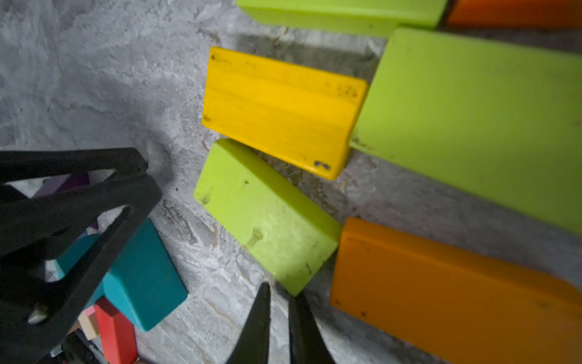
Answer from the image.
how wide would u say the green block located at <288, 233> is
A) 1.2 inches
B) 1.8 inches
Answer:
A)
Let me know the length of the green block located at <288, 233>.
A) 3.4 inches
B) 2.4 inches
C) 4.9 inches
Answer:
B)
